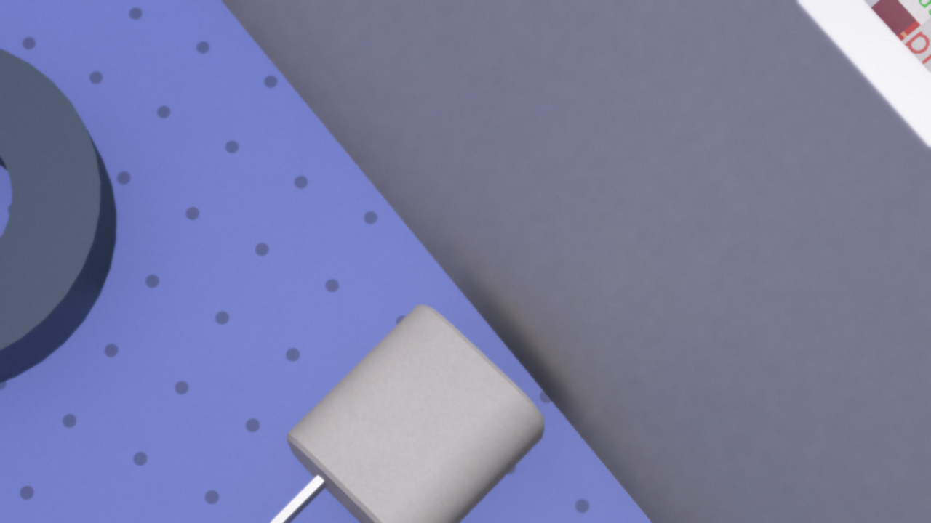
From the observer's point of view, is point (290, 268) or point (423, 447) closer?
point (423, 447)

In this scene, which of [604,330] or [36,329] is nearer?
[604,330]

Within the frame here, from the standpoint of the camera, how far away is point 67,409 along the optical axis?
381 millimetres

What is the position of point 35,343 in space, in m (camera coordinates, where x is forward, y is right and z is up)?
(0.373, -0.079, -0.015)

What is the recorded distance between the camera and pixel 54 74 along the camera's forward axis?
399 mm

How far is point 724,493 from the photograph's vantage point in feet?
1.01

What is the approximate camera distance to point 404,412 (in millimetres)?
355

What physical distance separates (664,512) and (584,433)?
24mm

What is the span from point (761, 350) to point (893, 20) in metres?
0.12

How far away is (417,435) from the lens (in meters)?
0.35

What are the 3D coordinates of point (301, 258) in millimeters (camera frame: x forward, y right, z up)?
(390, -31, 1)

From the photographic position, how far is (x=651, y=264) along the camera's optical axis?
25.9cm

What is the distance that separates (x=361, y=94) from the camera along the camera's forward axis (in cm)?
34.6

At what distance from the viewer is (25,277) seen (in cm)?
36.9

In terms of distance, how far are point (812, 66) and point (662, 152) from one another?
0.05 meters

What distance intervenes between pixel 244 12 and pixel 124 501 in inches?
3.75

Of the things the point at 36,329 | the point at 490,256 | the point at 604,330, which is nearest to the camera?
the point at 604,330

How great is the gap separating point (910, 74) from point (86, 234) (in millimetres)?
231

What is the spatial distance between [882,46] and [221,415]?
9.21 inches

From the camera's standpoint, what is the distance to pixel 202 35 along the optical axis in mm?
402

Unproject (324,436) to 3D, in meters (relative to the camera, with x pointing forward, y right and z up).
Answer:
(0.354, -0.024, -0.030)

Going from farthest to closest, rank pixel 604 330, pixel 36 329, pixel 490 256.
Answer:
1. pixel 36 329
2. pixel 490 256
3. pixel 604 330
